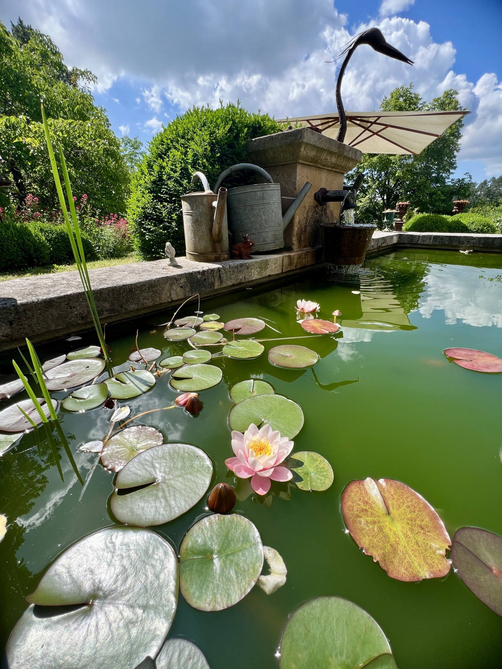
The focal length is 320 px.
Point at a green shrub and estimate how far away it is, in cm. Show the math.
Location: (179, 167)
Endpoints: (132, 236), (241, 109)
Apparent size = √((241 − 132)² + (236 − 109)²) = 167 px
Actual size ≈ 119.1 cm
Distance = focal length × actual size ÷ apparent size = 320 × 119.1 ÷ 167 = 228.2 cm
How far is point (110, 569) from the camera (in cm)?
72.7
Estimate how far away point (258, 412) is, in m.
0.975
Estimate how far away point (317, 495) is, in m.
0.827
